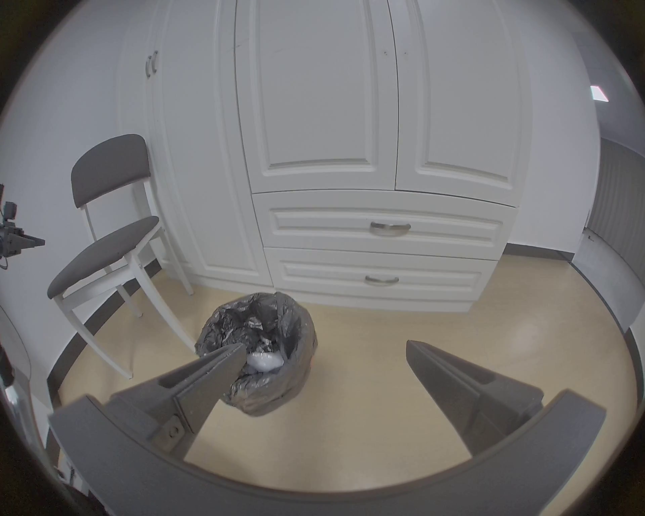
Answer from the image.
**what depth is the point at x=264, y=113 at
I need it in metres. Just the number.**
0.348

**Looking at this photo, what's the depth of the point at x=324, y=264, in metres? Just the number.**
0.569

**Depth of the point at x=384, y=316 from the viewer, in metres? Just the number.**
0.620

**Compare the point at x=272, y=282 with the point at x=356, y=353: which one is closer to the camera?**
point at x=356, y=353

**How far does the camera sit from the point at x=399, y=391, in metres? Just the number.**
0.389

